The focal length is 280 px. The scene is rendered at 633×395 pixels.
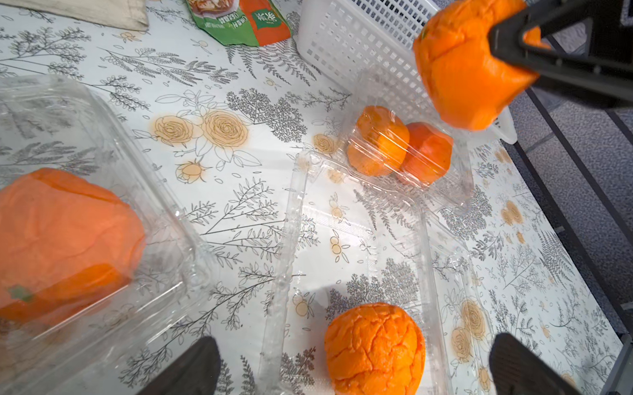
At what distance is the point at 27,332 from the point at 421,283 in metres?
0.287

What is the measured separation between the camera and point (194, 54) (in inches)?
11.53

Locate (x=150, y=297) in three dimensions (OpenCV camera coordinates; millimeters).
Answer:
(-98, 56, 186)

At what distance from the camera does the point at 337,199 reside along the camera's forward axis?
0.294m

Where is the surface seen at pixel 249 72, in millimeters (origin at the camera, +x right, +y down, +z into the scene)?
(-72, -130, 319)

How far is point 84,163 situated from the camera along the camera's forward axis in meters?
0.205

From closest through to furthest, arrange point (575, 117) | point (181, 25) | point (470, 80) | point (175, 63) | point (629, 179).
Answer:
1. point (470, 80)
2. point (175, 63)
3. point (181, 25)
4. point (629, 179)
5. point (575, 117)

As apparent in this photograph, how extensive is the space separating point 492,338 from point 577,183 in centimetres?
47.5

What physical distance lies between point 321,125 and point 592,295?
60.4 centimetres

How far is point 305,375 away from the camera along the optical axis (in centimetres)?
20.3

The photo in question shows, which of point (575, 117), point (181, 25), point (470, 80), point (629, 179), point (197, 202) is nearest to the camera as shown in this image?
point (470, 80)

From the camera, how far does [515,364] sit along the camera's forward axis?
76mm

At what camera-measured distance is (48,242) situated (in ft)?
0.430

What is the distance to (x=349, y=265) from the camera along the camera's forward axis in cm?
26.1

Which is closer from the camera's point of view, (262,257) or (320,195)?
(262,257)

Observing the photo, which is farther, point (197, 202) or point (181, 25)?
point (181, 25)

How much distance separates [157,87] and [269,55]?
0.476ft

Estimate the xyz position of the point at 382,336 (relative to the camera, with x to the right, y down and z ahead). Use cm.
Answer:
(4.2, 8.1, 17.4)

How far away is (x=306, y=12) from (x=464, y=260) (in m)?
0.343

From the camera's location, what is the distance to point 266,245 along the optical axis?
234 mm

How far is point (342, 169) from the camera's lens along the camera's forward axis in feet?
1.039

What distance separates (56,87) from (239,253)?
0.547 ft

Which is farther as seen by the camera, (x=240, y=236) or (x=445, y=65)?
(x=240, y=236)
